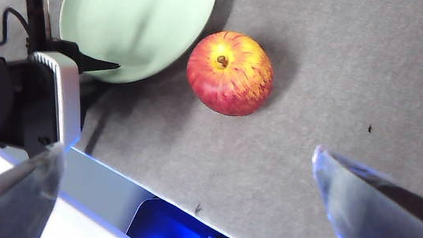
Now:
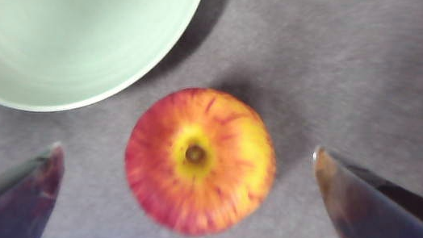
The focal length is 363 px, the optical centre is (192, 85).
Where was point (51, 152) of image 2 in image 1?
on the gripper
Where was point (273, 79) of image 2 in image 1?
[268, 36]
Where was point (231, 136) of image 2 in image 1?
[237, 43]
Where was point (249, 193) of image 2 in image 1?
[252, 66]
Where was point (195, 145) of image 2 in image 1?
[221, 55]
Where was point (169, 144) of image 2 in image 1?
[208, 58]
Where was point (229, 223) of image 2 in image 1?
[246, 87]
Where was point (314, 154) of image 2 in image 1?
[301, 70]
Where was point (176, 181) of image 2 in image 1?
[214, 73]
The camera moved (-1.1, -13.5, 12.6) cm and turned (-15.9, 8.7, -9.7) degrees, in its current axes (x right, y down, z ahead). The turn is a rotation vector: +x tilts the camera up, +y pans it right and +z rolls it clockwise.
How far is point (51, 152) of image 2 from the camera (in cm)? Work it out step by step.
In image 1: it moves with the camera, so can't triangulate
Estimated depth ≈ 12.2 cm
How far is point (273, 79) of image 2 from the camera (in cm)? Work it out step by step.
In image 1: (268, 36)
Lens distortion: small
Corrected for the turn = (268, 36) rotated by (15.9, -8.7, 9.7) degrees = (232, -61)
Disparity in y = -61 - 79 = -140 px
Pixels from centre = -61 - 85 = -146 px
Depth = (focal length · move down - pixels from centre · move ahead) / disparity = (363 · (-13.5) - (-146) · 12.6) / (-140) = (-4900.5 - (-1839.6)) / (-140) = -3060.9 / (-140) = 21.9 cm
